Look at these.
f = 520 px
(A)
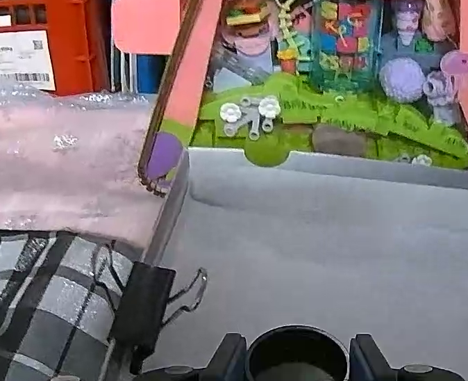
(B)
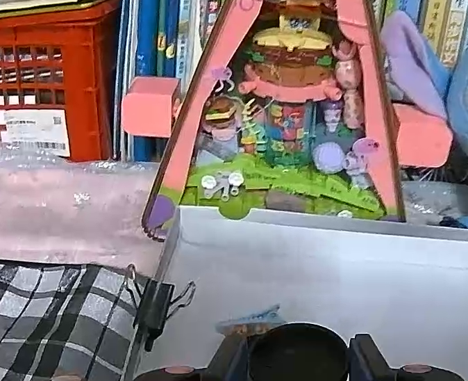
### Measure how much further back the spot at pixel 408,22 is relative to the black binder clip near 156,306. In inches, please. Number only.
3.1

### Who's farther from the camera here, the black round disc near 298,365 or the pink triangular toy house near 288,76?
pink triangular toy house

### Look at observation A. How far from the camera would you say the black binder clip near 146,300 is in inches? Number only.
6.4

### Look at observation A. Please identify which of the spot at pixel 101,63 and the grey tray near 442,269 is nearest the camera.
grey tray near 442,269

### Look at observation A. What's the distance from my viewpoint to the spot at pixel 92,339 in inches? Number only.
7.0

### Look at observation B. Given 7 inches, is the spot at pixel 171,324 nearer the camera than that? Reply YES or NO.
NO

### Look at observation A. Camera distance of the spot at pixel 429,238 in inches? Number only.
8.7

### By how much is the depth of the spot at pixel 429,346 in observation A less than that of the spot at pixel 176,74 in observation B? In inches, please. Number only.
8.8

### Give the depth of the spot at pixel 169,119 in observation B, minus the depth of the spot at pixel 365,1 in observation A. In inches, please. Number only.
5.8

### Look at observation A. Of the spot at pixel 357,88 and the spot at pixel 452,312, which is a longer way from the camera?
spot at pixel 357,88

